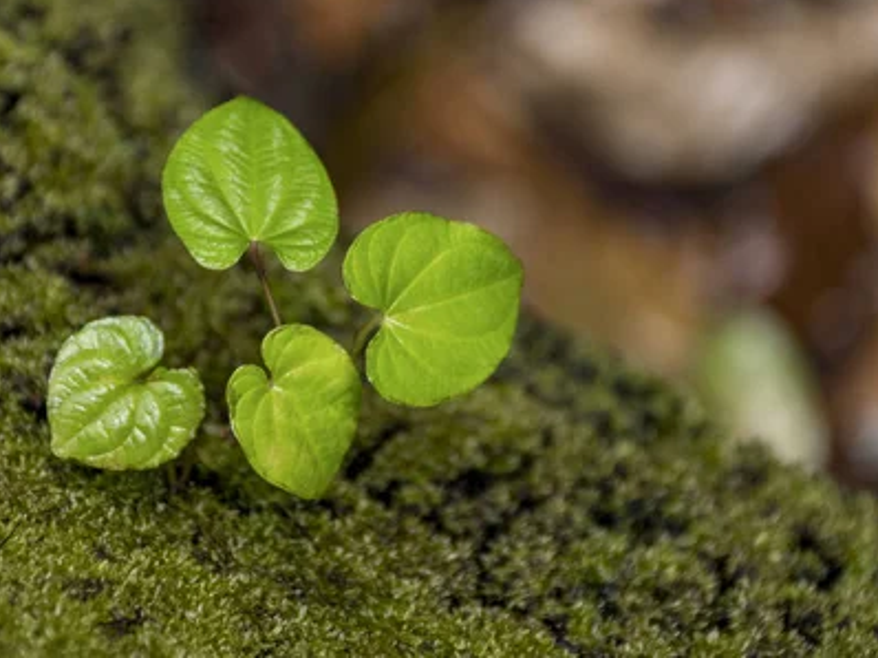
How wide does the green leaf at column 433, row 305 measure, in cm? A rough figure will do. 2
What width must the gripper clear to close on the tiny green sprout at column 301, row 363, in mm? 60
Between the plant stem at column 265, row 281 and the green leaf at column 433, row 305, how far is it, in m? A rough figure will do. 0.02
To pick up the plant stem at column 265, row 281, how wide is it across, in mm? 1
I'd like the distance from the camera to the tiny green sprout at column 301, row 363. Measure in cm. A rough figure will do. 19
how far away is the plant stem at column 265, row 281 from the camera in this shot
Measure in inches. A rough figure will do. 8
